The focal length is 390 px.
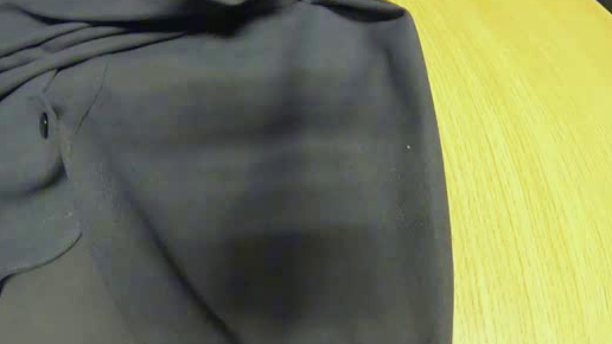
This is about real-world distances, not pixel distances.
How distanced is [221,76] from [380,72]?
9.1 centimetres

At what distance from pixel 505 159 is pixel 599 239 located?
7.6 cm

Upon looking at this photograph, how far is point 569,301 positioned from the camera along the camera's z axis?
146mm

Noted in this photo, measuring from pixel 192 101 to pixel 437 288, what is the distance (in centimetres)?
16.2

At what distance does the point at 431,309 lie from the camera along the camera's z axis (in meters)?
0.140

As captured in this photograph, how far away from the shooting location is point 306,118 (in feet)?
0.637

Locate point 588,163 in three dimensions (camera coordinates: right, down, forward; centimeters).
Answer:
(17.9, -1.7, 19.4)

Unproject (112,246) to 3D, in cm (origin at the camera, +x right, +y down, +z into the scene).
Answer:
(-8.4, 3.4, 14.6)

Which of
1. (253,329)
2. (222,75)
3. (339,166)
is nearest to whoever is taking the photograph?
(253,329)

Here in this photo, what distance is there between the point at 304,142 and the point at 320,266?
7.0 centimetres

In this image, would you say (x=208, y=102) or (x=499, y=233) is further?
(x=208, y=102)

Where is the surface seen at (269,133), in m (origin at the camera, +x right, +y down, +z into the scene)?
(-0.018, -0.022, 0.188)

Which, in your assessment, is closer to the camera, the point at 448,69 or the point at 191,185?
the point at 191,185

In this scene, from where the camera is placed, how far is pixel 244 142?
0.184 m

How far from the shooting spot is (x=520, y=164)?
0.190 metres

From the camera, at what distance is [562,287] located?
0.492 ft

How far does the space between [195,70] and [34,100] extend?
0.104 metres

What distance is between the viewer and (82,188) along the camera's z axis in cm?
15.7

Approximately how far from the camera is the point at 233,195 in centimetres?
16.6

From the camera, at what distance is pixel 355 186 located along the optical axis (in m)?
0.171

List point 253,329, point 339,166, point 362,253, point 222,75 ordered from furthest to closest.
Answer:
point 222,75 → point 339,166 → point 362,253 → point 253,329

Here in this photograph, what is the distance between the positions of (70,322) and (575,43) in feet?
1.447
